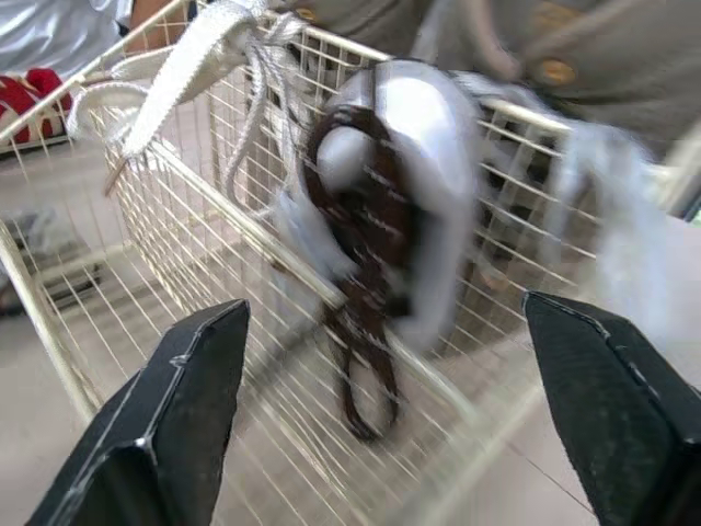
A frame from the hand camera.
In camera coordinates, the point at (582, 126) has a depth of 13 centimetres.
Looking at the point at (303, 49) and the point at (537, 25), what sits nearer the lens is the point at (537, 25).
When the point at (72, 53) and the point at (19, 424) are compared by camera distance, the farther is the point at (72, 53).
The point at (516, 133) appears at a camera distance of 14 centimetres.
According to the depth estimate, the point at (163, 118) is 17 centimetres from the camera.
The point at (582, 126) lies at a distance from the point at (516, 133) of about 2 centimetres.
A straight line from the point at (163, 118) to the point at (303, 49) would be 7 centimetres long.
